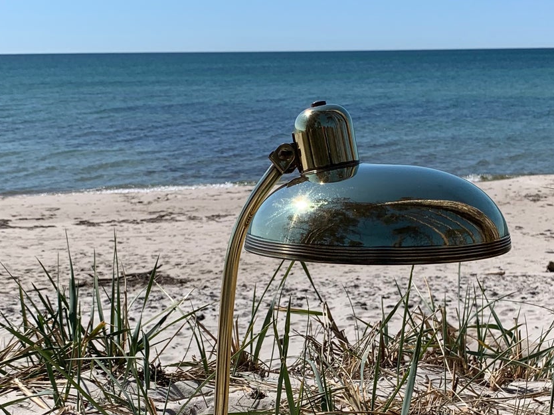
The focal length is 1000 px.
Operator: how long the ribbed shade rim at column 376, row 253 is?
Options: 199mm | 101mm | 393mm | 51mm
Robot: 199mm
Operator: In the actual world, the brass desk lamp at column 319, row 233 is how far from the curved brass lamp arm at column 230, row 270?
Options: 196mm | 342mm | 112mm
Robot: 196mm
